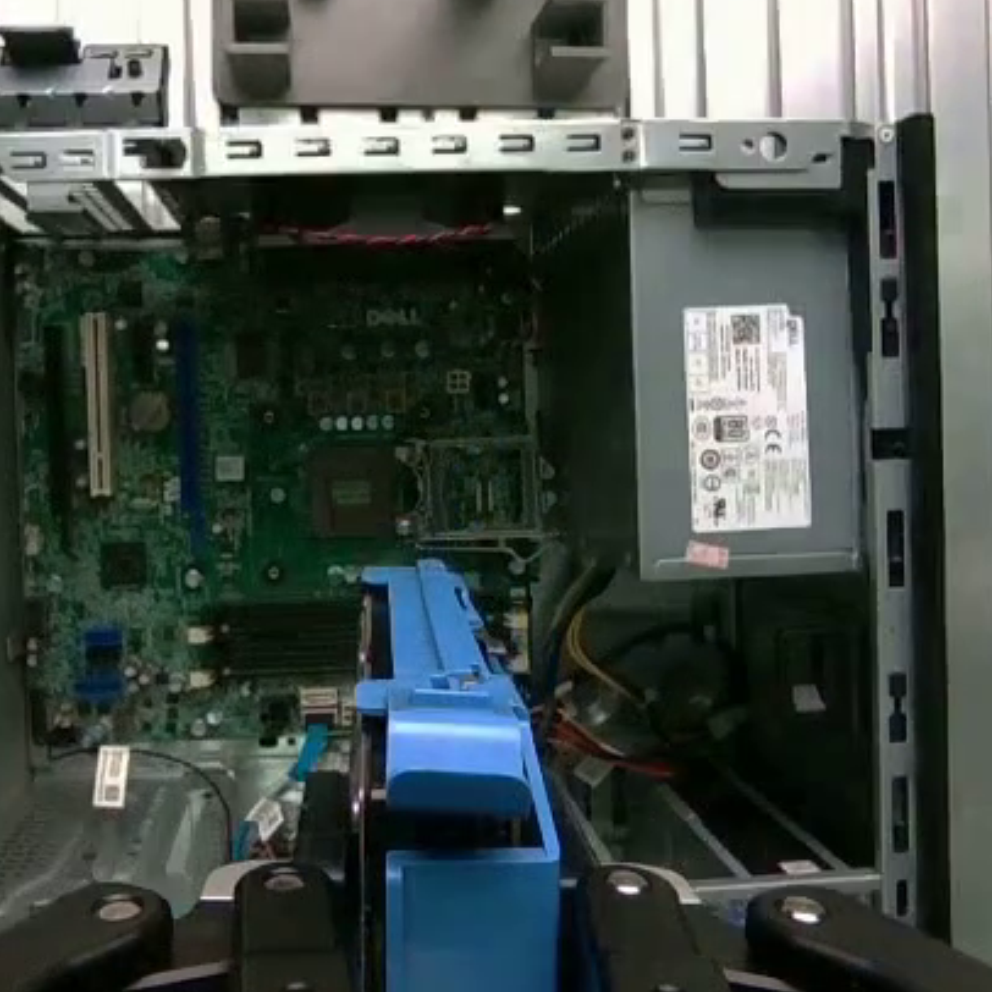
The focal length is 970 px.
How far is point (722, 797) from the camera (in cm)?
42.3
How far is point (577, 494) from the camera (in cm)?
41.5
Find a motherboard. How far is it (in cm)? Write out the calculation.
Position in the image: (255, 423)
Opposite edges: (23, 496), (543, 490)
Size in pixels = √((543 − 23)² + (496 − 490)²) = 520 px
Physical size ≈ 24.9 cm
Depth = focal length × physical size ÷ size in pixels = 970 × 24.9 ÷ 520 = 46.4 cm
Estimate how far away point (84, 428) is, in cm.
46.1
